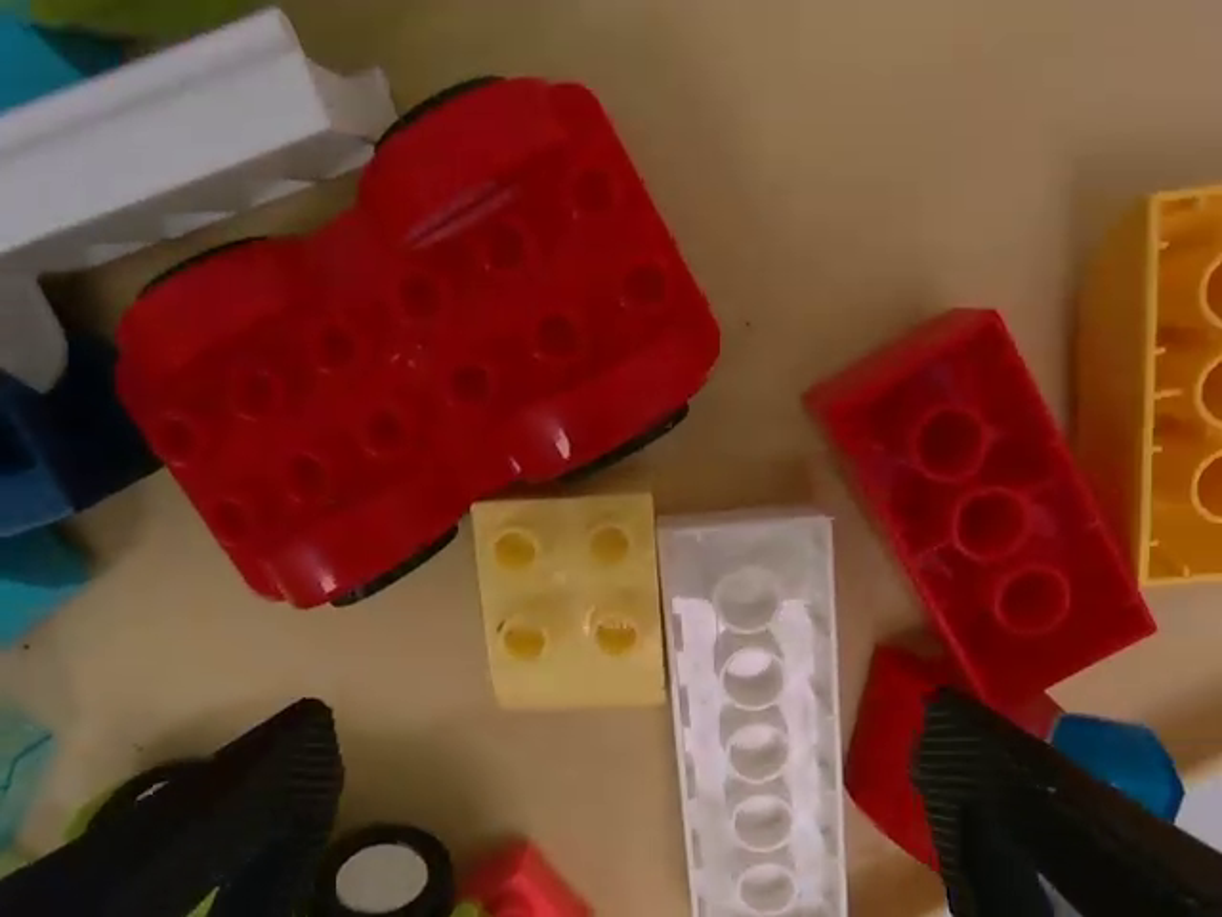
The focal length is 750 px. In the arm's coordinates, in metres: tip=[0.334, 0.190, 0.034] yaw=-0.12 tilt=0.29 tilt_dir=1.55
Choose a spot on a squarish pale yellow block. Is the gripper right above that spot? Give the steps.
Squarish pale yellow block: pixel (571, 602)
Going straight down, the gripper lands at: (637, 624)
Offset right in the image ≈ -0.013 m
Offset up in the image ≈ 0.004 m
Image right, in the arm's axes = (cos(yaw), sin(yaw)) = (cos(-0.12), sin(-0.12)) = (0.993, -0.120)
Image up, in the arm's axes = (-sin(yaw), cos(yaw)) = (0.120, 0.993)
Move = offset right × image right + offset up × image up = -0.013 × (0.993, -0.120) + 0.004 × (0.120, 0.993) = (-0.012, 0.006) m
New position = tip + move = (0.334, 0.190) + (-0.012, 0.006) = (0.322, 0.196) m
Length of the move = √((-0.012)² + 0.006²) = 0.013 m
Lined up (within 0.02 m)? 0.013 < 0.02, so yes
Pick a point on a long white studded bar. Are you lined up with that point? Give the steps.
Long white studded bar: pixel (755, 707)
Going straight down, the gripper lands at: (637, 624)
Offset right in the image ≈ 0.021 m
Offset up in the image ≈ -0.020 m
Image right, in the arm's axes = (cos(yaw), sin(yaw)) = (cos(-0.12), sin(-0.12)) = (0.993, -0.120)
Image up, in the arm's axes = (-sin(yaw), cos(yaw)) = (0.120, 0.993)
Move = offset right × image right + offset up × image up = 0.021 × (0.993, -0.120) + (-0.020) × (0.120, 0.993) = (0.018, -0.022) m
New position = tip + move = (0.334, 0.190) + (0.018, -0.022) = (0.352, 0.168) m
Length of the move = √(0.018² + (-0.022)²) = 0.028 m
Lined up (within 0.02 m)? 0.028 ≥ 0.02, so no
